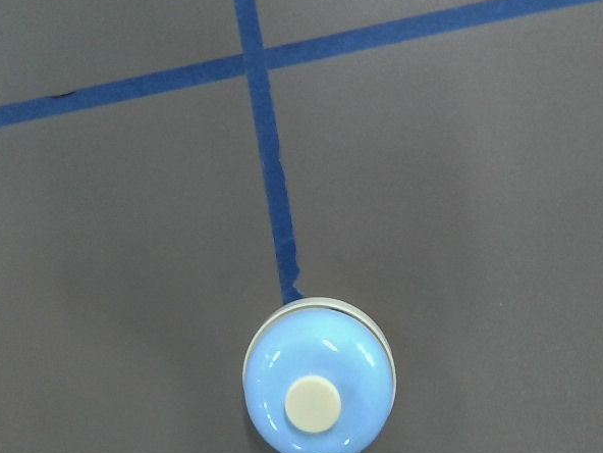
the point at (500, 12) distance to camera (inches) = 8.0
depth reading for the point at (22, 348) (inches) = 9.0
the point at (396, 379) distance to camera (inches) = 8.2
